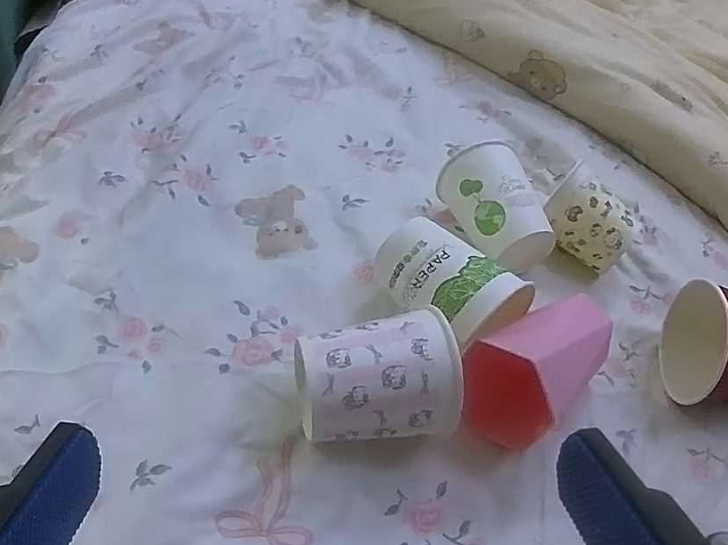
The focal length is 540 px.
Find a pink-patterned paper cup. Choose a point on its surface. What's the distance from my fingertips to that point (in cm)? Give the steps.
Where the fingertips would meet: pixel (326, 417), depth ≈ 13.1 cm
Pink-patterned paper cup: pixel (384, 376), depth ≈ 24.5 cm
Ahead = object depth - fingertip depth = 24.5 - 13.1 = 11.4 cm
Right of the fingertips ≈ 2.7 cm
Down from the fingertips ≈ 1.1 cm
Straight-line distance = √(ahead² + right² + down²) = √(11.4² + 2.7² + 1.1²) = 11.8 cm
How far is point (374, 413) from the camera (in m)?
0.245
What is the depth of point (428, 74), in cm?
55.1
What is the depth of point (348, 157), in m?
0.443
